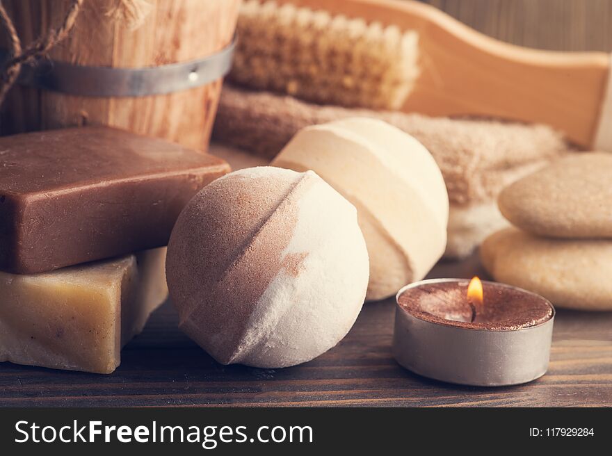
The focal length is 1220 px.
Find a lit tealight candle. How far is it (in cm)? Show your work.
Pixel: (472, 331)
Endpoints: (396, 323), (550, 340)
Span in the image = sqrt((550 - 396)^2 + (340 - 323)^2) = 155 px
True span ≈ 4.1 cm
Depth = focal length * true span / span in the image = 1220 * 4.1 / 155 = 32.3 cm
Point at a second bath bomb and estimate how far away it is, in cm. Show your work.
Pixel: (268, 267)
Endpoints: (192, 338), (341, 196)
Span in the image = sqrt((341 - 192)^2 + (338 - 196)^2) = 206 px
True span ≈ 5.3 cm
Depth = focal length * true span / span in the image = 1220 * 5.3 / 206 = 31.4 cm
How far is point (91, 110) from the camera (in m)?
0.386
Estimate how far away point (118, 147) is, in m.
0.362
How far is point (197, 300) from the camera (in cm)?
31.8
